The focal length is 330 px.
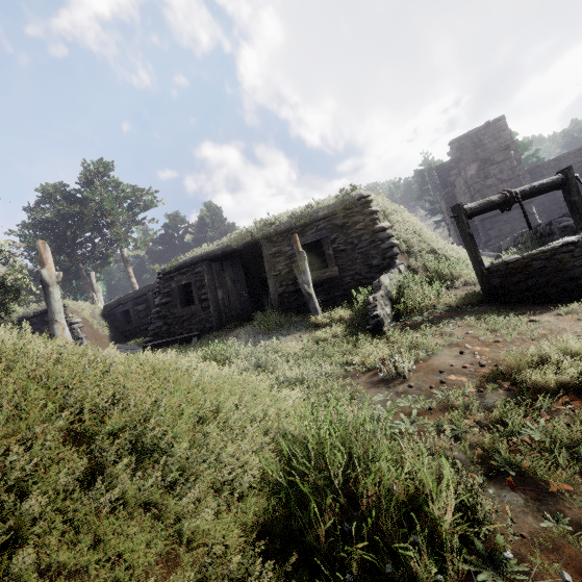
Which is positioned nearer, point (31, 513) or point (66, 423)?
point (31, 513)

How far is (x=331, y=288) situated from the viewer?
9.56m

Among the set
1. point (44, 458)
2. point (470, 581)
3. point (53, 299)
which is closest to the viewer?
point (44, 458)

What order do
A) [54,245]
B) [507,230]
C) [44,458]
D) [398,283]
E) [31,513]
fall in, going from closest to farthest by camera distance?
[31,513] → [44,458] → [398,283] → [507,230] → [54,245]

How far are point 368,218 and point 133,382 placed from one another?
302 inches

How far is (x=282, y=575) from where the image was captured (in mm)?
1742

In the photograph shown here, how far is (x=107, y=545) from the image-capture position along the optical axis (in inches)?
57.3

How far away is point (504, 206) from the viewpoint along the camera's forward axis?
20.5ft

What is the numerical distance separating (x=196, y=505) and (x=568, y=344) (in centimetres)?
383

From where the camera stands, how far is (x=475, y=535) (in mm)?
1951

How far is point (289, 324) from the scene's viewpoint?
885 cm

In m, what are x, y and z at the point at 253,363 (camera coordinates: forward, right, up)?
(6.18, -0.71, -1.37)

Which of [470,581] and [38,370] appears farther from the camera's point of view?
[38,370]

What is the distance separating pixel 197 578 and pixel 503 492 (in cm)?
199

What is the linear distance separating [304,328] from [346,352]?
106 inches

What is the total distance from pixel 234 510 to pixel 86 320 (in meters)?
16.3

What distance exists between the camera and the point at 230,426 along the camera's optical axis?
2516 millimetres

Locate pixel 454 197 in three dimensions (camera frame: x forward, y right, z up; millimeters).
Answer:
(27870, 13371, 7648)

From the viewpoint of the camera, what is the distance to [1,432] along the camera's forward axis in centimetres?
158

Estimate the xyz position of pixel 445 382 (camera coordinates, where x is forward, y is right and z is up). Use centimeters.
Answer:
(372, 171, -102)

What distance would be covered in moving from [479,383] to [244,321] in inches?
360

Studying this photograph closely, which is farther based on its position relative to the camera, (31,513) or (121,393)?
(121,393)

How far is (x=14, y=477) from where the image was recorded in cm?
139
